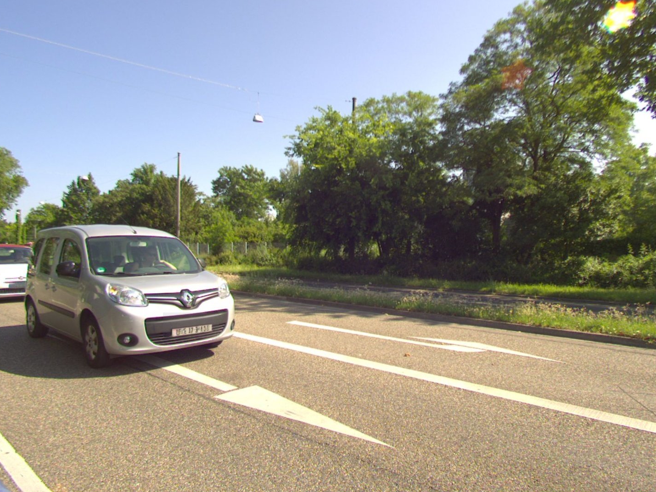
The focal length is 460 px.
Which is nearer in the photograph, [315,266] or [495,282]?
[495,282]

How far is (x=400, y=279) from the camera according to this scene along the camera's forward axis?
68.5 ft

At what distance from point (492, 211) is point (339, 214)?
879 centimetres

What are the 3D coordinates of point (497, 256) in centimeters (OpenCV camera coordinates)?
(903, 55, 2414)

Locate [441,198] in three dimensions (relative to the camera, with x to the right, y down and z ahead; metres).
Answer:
(5.46, -2.22, 21.90)

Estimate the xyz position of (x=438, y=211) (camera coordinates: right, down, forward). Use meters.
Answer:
(5.11, -1.56, 21.16)

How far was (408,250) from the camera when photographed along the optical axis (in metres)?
25.3

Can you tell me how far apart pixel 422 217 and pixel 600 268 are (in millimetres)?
8194

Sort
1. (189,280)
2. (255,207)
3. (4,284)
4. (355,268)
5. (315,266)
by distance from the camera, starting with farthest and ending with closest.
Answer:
(255,207) → (315,266) → (355,268) → (4,284) → (189,280)

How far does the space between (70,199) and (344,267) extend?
204 ft

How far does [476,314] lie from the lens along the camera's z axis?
8.56 meters

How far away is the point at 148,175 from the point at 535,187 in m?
49.8

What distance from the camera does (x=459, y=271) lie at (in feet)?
70.6

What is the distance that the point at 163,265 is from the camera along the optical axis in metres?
7.69

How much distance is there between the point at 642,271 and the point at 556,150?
7777mm

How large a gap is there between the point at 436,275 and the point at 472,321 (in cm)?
1393

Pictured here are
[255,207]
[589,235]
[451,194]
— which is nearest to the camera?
[589,235]

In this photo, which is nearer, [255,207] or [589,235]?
[589,235]

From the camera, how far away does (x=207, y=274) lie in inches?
255

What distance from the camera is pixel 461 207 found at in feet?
81.3

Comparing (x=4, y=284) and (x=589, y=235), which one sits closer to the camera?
(x=4, y=284)

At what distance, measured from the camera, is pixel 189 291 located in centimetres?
568

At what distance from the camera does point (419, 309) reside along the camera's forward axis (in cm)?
938
